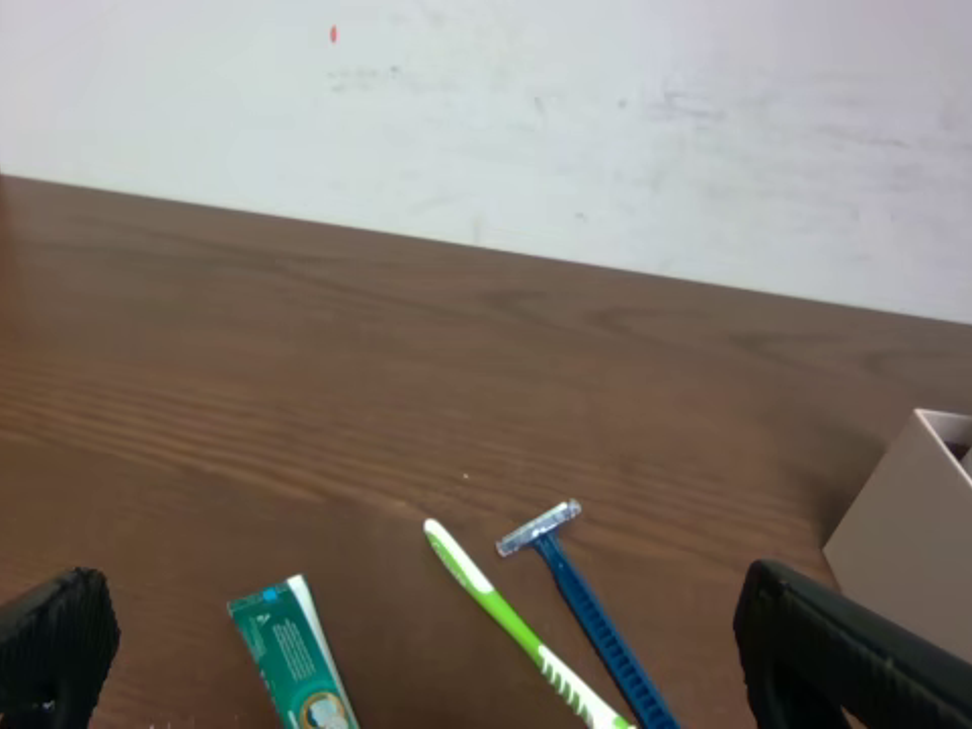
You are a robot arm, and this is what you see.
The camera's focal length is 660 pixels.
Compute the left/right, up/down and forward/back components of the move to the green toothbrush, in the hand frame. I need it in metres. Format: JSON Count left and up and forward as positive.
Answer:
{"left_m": -0.065, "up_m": -0.148, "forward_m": 0.094}
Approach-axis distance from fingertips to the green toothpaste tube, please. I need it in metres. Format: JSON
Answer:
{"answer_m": 0.121}
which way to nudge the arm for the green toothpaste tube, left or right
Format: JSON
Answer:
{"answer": "left"}
